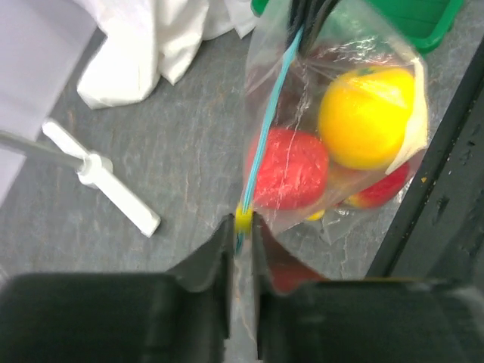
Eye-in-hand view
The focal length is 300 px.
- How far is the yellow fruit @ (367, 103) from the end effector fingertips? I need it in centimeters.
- 12.0cm
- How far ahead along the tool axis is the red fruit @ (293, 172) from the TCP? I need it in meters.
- 0.068m
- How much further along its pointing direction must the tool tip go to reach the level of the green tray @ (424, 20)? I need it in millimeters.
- 308mm
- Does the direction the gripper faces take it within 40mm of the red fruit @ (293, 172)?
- nope
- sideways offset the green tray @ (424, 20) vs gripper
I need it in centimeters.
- right: 22.5cm
